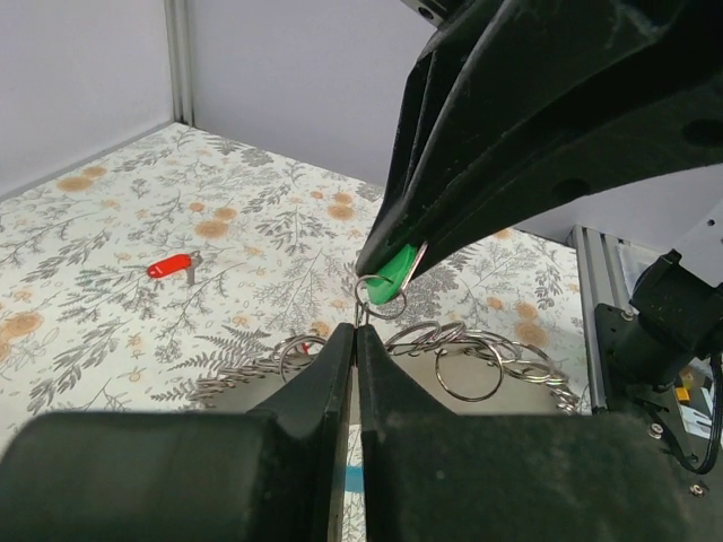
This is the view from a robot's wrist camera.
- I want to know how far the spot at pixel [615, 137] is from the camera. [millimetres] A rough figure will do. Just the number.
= 88
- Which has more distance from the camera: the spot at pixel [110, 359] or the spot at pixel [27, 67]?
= spot at pixel [27, 67]
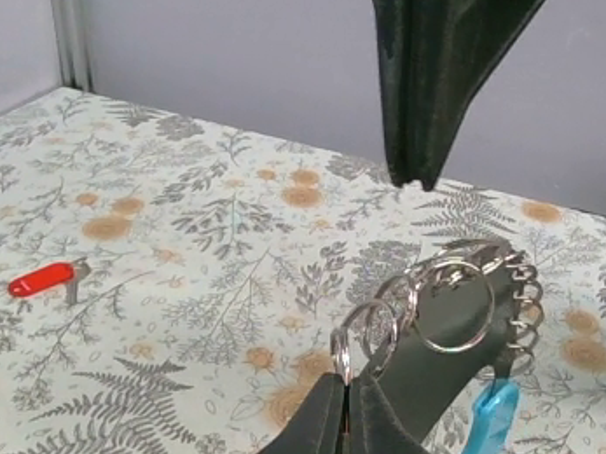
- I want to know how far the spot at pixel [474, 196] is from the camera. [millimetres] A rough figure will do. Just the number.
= 690
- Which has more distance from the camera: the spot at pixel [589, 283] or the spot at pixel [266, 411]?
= spot at pixel [589, 283]
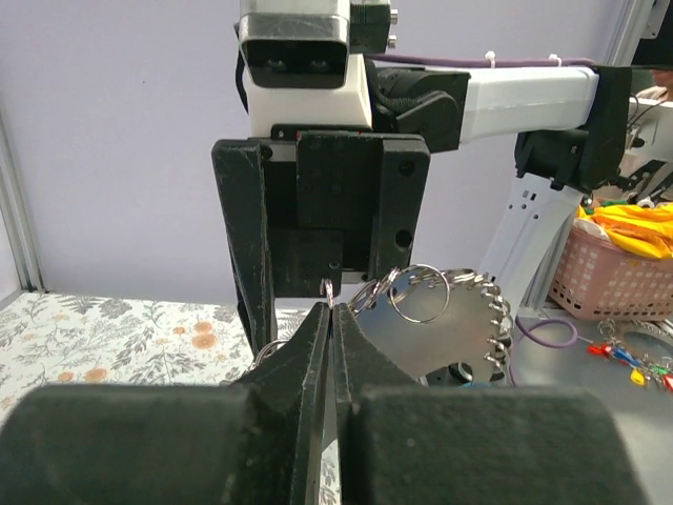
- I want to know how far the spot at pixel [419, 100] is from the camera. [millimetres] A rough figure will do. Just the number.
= 278
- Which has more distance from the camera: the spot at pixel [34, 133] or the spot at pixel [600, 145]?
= spot at pixel [34, 133]
